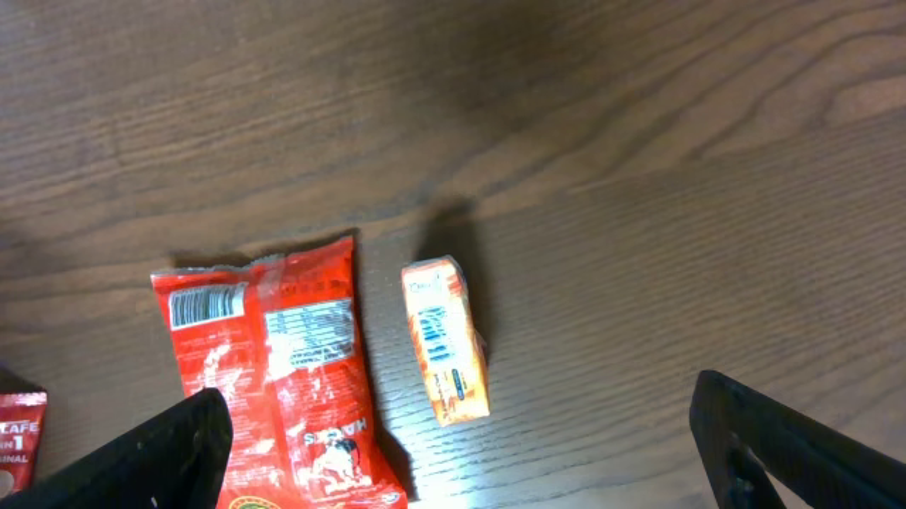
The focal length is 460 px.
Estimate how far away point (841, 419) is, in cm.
25.3
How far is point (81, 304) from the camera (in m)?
0.267
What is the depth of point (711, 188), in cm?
25.5
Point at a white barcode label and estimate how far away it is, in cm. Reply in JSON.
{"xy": [203, 304], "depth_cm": 23.5}
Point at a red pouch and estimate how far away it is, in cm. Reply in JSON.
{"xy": [259, 318], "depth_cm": 23.2}
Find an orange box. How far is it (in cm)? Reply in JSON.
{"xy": [442, 330], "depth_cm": 20.8}
